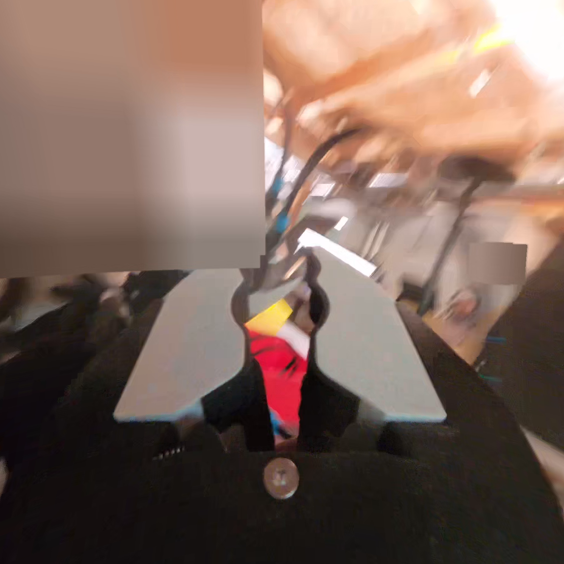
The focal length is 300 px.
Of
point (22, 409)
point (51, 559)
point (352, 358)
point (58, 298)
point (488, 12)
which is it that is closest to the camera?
point (51, 559)

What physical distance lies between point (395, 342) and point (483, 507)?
0.120 ft

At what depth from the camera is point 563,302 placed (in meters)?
0.583

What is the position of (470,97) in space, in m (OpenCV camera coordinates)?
(2.089, -2.052, 3.285)

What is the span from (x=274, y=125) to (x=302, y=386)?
5055mm

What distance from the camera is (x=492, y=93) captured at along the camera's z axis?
3104 mm

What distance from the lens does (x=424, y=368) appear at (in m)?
0.075

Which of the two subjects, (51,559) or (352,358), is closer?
(51,559)

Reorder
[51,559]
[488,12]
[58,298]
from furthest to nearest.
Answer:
[488,12] > [58,298] > [51,559]

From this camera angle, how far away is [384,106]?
406.6 centimetres

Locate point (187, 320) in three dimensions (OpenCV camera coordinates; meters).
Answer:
(-0.027, 0.011, 0.087)

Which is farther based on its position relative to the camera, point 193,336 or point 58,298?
point 58,298

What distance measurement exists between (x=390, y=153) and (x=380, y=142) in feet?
0.946

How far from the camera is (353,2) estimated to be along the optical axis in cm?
270.4

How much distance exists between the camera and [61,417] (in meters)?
0.064

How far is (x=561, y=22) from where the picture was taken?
1.518 m

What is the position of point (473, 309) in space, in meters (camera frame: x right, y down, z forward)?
(2.757, 0.377, 4.433)

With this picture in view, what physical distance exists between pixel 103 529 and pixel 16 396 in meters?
0.345

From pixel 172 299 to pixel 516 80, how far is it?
4068mm

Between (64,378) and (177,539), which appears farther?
(64,378)

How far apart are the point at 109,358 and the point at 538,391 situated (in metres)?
0.693

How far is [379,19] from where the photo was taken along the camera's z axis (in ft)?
9.045

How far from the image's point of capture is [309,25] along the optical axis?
10.398 feet
